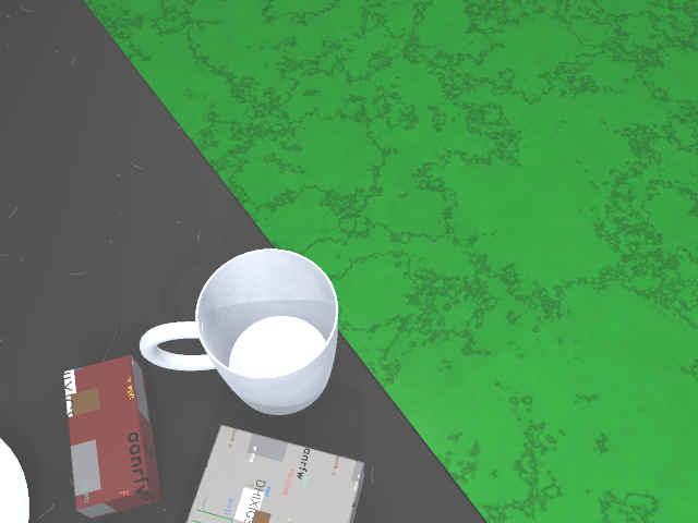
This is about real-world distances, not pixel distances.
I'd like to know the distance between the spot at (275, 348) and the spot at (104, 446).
12.2 cm.
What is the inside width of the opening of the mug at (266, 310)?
7.8 cm.
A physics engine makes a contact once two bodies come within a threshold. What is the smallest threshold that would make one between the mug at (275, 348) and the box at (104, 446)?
1.4 cm.
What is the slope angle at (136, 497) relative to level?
88°.
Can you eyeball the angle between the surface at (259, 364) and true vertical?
90°.
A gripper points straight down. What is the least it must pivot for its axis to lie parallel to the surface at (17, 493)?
57°.
